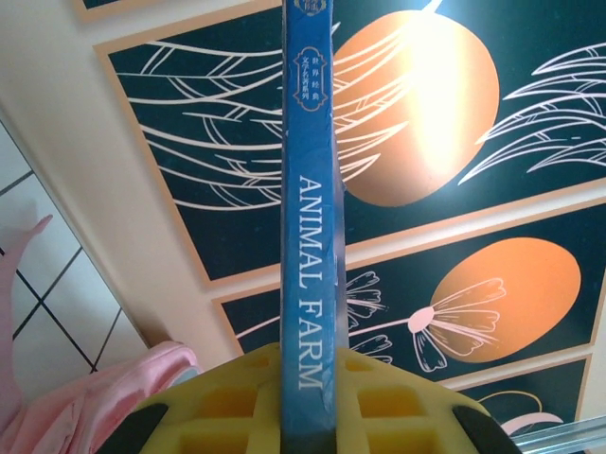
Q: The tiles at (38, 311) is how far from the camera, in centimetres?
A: around 35.4 centimetres
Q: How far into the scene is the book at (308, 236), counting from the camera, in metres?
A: around 0.069 metres
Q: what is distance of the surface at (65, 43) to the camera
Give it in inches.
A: around 14.8 inches
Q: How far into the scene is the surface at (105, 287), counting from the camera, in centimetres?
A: around 47.2 centimetres
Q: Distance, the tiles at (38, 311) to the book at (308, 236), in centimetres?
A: around 38.9 centimetres
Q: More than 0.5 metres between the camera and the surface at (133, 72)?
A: no
